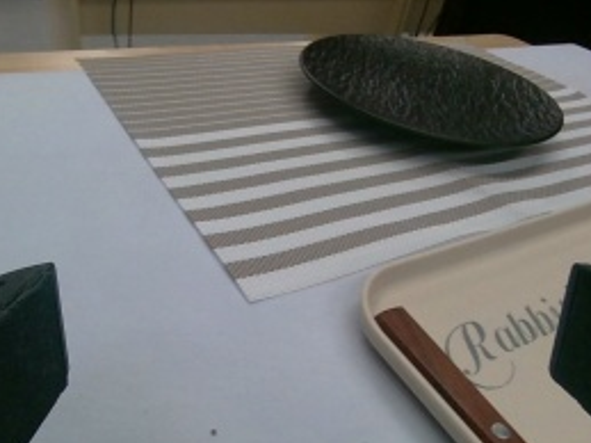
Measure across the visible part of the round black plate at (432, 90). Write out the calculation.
Physical size ≈ 20.2 cm
Edge pixels: (305, 52), (560, 129)
Size in pixels = √((560 − 305)² + (129 − 52)²) = 266 px
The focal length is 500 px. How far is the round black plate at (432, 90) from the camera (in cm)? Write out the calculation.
Distance from the camera = focal length × physical size ÷ size in pixels = 500 × 20.2 ÷ 266 = 38.0 cm
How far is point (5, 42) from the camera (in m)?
2.161
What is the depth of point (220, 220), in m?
0.258
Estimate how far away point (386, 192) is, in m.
0.300
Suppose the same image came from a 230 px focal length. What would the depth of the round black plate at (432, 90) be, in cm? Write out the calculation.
Distance from the camera = focal length × physical size ÷ size in pixels = 230 × 20.2 ÷ 266 = 17.5 cm
